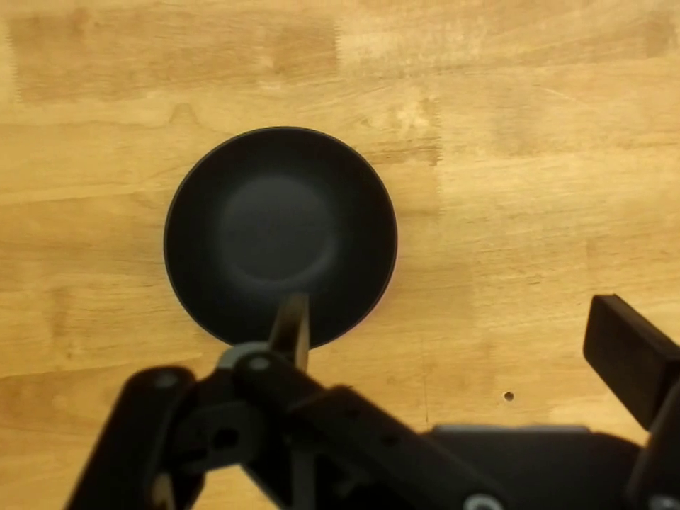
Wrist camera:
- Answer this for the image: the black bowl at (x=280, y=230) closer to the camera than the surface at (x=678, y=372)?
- No.
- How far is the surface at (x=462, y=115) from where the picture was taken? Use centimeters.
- The surface at (x=462, y=115) lies at roughly 45.0cm from the camera.
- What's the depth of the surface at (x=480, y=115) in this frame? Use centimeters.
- The range from the camera to the surface at (x=480, y=115) is 45.0cm.
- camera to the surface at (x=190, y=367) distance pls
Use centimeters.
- The surface at (x=190, y=367) lies at roughly 47.7cm from the camera.
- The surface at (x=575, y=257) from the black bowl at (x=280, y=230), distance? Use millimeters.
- The surface at (x=575, y=257) and the black bowl at (x=280, y=230) are 267mm apart.
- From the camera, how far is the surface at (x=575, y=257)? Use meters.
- The camera is separated from the surface at (x=575, y=257) by 0.468m.
